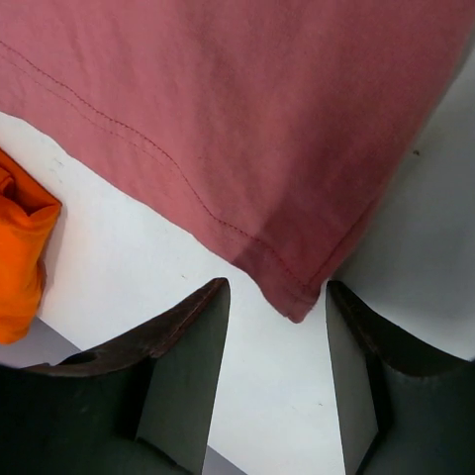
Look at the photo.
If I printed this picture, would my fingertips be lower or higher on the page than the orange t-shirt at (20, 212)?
lower
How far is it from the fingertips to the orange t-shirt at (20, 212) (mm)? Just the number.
145
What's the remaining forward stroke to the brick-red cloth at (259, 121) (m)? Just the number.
0.020
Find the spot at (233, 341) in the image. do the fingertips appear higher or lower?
higher
